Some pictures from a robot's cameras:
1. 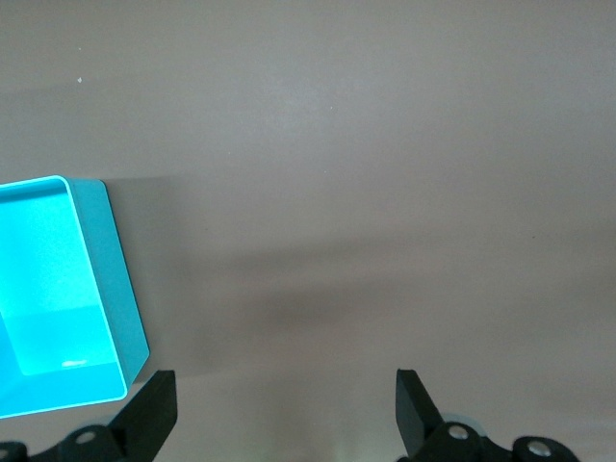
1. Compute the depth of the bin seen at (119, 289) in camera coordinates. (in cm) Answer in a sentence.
It's 55.5 cm away.
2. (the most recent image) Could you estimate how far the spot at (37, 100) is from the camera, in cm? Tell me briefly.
54.0 cm, roughly.
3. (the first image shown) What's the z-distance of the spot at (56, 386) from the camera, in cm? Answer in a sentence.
It's 58.6 cm away.
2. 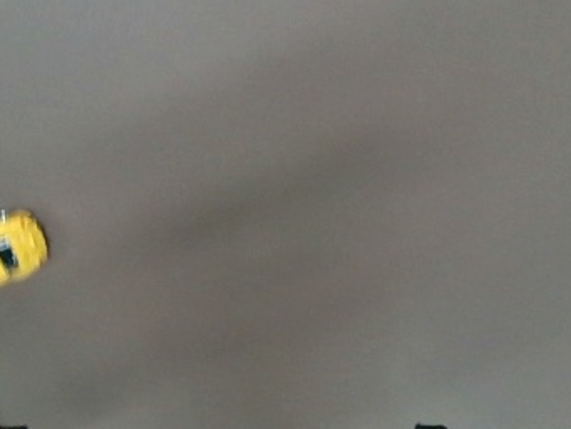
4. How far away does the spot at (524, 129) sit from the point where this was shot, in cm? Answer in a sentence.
The camera is 49.7 cm from the spot at (524, 129).
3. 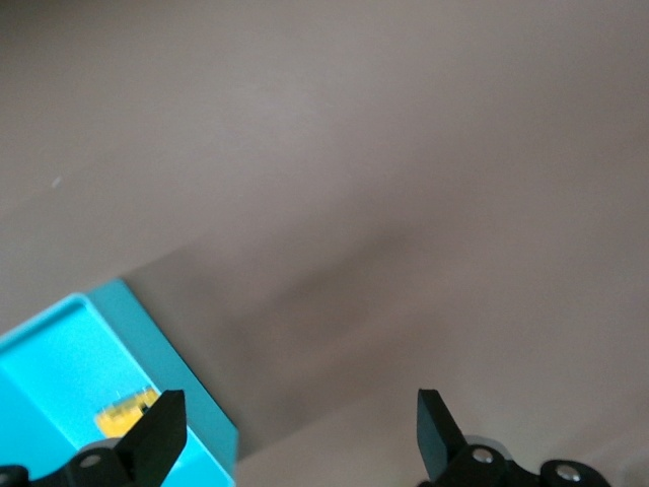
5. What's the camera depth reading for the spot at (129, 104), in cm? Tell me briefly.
Somewhere near 48.7 cm.
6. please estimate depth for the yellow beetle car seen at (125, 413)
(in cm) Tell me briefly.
About 57.9 cm.
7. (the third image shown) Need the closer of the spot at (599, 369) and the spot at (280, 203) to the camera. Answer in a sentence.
It's the spot at (280, 203).
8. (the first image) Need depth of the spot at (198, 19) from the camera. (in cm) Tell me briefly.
Close to 51.9 cm.
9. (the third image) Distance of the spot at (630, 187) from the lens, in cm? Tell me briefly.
Estimated at 55.4 cm.
